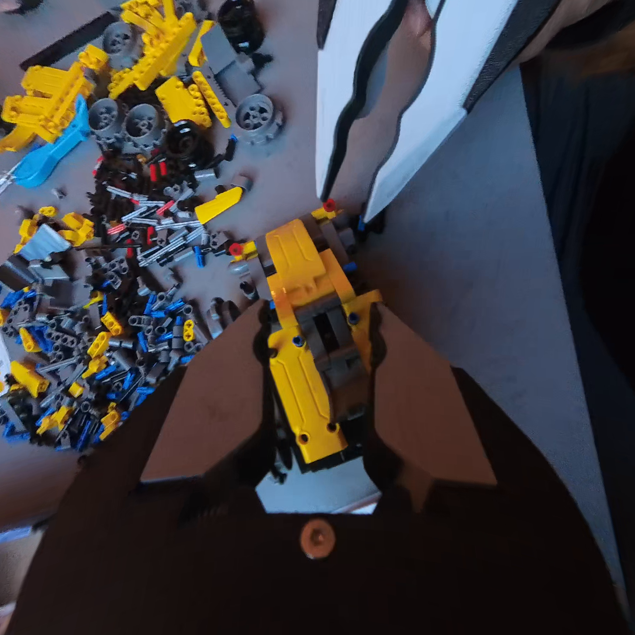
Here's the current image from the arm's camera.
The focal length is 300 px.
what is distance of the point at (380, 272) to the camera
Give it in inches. 7.8
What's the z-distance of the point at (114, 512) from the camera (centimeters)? 5.5
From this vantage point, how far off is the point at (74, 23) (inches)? 12.0
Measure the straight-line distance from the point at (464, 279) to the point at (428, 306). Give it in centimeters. 2.7
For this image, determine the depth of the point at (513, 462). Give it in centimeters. 6.4
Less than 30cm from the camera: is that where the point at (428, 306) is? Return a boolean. true
